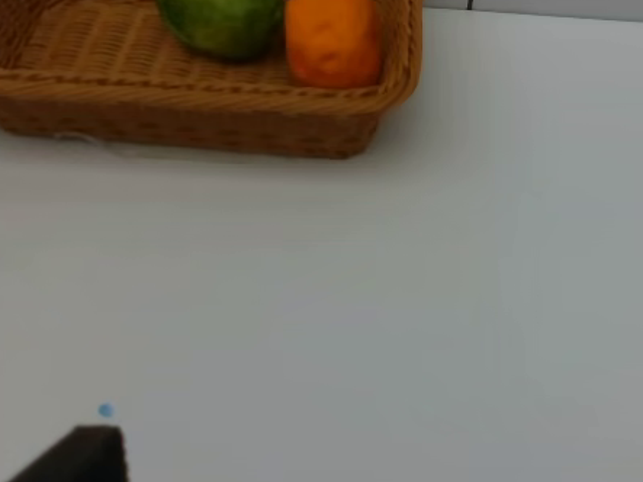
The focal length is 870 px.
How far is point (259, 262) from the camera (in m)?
0.494
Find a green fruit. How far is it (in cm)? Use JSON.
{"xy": [219, 2], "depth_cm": 54.9}
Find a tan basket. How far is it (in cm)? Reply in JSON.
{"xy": [45, 34], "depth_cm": 60.3}
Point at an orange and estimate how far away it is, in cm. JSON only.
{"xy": [333, 16], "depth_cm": 52.2}
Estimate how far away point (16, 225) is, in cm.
50.6
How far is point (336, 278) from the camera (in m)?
0.487
